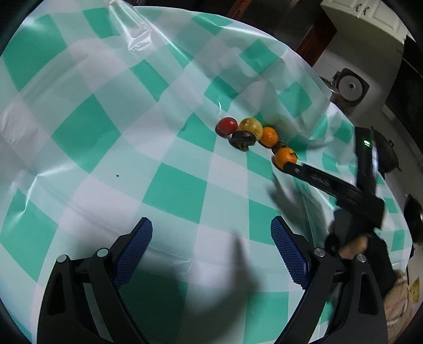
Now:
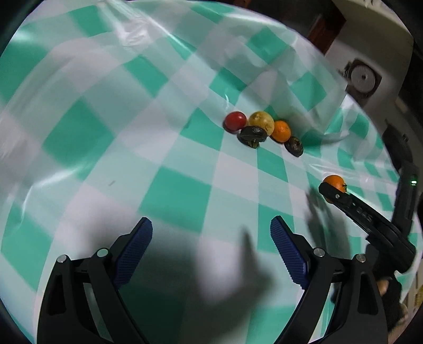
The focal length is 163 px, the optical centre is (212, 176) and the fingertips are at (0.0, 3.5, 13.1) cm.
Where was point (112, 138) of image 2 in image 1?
[117, 135]
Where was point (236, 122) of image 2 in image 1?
[228, 127]
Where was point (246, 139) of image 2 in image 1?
[237, 142]
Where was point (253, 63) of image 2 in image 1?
[245, 73]
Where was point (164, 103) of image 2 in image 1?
[164, 106]
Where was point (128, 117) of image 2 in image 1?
[133, 117]
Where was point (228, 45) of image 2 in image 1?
[223, 56]
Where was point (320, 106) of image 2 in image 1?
[306, 113]
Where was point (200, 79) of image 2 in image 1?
[196, 86]
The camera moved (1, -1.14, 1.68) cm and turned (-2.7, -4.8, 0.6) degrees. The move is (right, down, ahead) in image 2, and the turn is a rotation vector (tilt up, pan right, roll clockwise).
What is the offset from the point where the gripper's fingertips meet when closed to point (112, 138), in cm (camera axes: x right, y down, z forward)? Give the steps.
Same point in image 1: (117, 135)
Lens distortion: large, but it mostly cancels out here
With the camera's turn undone = (117, 135) rotated by (2.7, 4.8, -0.6) degrees = (133, 130)
Disparity in x = 133 - 112 = 21 px
Pixels from centre = 133 - 212 = -79 px
Depth = (focal length * move right - pixels from centre * move ahead) / disparity = (163 * 1 - (-79) * 1.68) / 21 = (163 - (-132.72)) / 21 = 295.72 / 21 = 14.1 cm
Right of the camera: about -10.2 cm
Down from the camera: about -3.9 cm
Offset = (right, down, depth) - fingertips = (-10.2, -3.9, 14.1) - (0.0, 3.5, 13.1) = (-10.2, -7.4, 1.0) cm
Between the fingers? no
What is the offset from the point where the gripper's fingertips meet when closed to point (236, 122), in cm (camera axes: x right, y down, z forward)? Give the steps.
Same point in image 1: (228, 127)
Lens distortion: small
With the camera's turn undone = (228, 127) rotated by (2.7, 4.8, -0.6) degrees = (242, 118)
Disparity in x = 242 - 236 = 6 px, too small to triangulate
Depth by eye: about 22.5 cm
Right of the camera: about 3.5 cm
Down from the camera: about -7.8 cm
Offset = (right, down, depth) - fingertips = (3.5, -7.8, 22.5) - (0.0, 3.5, 13.1) = (3.5, -11.3, 9.4) cm
Between the fingers? no
